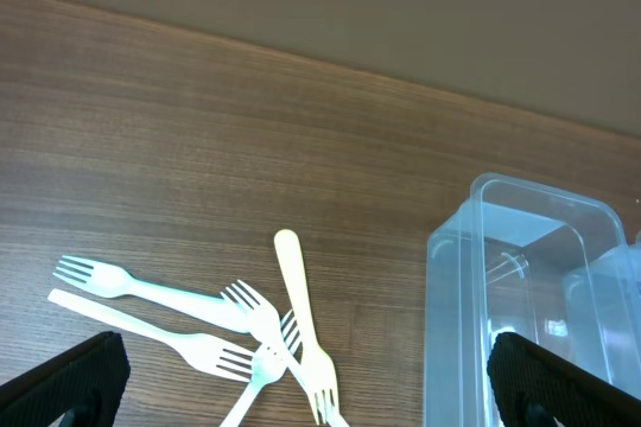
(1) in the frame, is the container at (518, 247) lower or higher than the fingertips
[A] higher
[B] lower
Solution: [A] higher
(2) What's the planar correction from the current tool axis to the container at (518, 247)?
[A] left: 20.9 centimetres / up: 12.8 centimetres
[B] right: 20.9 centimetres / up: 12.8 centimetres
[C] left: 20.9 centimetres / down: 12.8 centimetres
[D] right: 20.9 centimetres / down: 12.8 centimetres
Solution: [D] right: 20.9 centimetres / down: 12.8 centimetres
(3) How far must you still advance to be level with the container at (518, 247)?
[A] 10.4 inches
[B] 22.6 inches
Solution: [A] 10.4 inches
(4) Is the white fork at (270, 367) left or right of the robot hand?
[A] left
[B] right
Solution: [A] left
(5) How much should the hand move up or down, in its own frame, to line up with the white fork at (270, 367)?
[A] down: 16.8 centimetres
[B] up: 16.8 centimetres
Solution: [A] down: 16.8 centimetres
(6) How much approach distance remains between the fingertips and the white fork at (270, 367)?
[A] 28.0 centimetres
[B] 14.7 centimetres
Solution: [B] 14.7 centimetres
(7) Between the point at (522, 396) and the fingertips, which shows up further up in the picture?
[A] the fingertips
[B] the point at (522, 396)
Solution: [A] the fingertips
